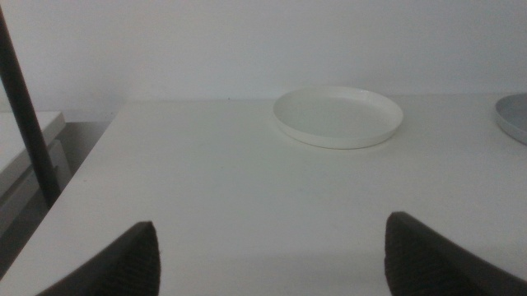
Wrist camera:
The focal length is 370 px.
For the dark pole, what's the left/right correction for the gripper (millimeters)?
Left: 258 mm
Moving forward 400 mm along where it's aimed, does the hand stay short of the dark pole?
Nope
